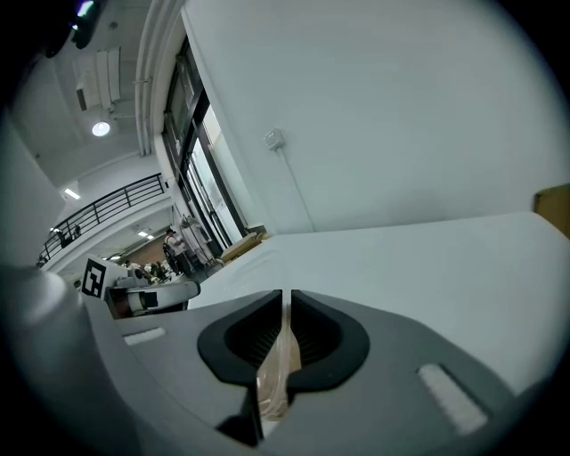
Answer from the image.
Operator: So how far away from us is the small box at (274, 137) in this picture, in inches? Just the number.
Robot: 23.3
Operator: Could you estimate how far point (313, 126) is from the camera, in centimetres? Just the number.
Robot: 47.6
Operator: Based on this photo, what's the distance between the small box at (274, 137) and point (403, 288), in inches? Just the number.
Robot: 29.1
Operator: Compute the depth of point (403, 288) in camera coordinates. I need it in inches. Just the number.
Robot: 7.7
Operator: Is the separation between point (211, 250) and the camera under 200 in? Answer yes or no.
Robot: yes
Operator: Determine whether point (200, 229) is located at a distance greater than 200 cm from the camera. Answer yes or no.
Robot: yes
